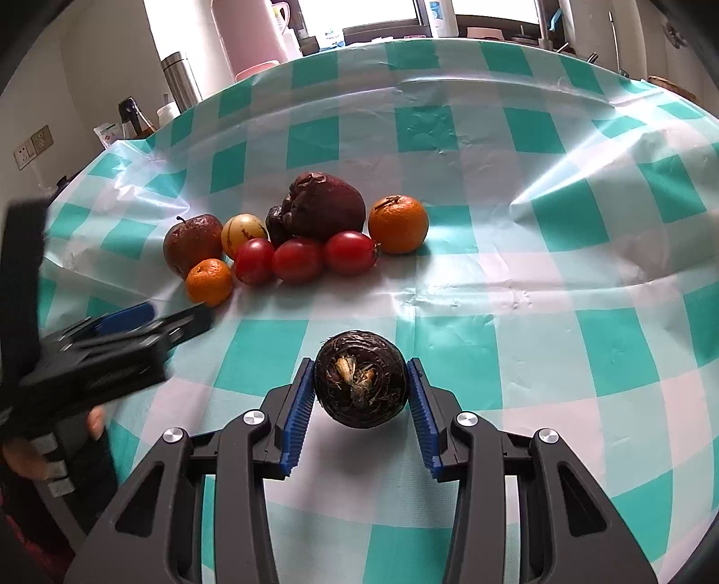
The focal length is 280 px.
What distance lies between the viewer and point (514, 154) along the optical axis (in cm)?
20.3

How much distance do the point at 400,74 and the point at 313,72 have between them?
0.332ft

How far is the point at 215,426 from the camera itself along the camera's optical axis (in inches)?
5.33

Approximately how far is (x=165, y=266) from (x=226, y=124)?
195 mm

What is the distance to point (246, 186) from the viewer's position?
0.27 metres

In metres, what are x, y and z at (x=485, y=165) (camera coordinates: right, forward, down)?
(0.111, 0.210, -0.119)

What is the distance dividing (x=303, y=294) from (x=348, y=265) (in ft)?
0.13

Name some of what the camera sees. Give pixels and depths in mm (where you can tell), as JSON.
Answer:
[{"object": "pink thermos", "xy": [250, 35]}, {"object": "steel flask", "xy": [179, 78]}, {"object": "dark round fruit", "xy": [361, 380], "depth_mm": 103}]

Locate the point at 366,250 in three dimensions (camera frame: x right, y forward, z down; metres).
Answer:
(0.003, 0.180, -0.031)

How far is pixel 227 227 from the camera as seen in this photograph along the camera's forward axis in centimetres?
21.3

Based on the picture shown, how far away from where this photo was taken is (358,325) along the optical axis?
0.544ft

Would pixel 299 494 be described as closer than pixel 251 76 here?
Yes

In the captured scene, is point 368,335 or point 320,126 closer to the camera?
point 368,335

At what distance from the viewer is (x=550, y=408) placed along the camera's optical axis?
0.10m

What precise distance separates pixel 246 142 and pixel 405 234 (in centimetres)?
23.0

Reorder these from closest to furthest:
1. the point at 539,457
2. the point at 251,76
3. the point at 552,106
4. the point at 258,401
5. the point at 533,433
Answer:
the point at 539,457
the point at 533,433
the point at 258,401
the point at 552,106
the point at 251,76

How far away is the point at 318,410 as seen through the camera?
0.439 ft

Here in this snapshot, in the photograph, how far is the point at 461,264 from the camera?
18.0 cm
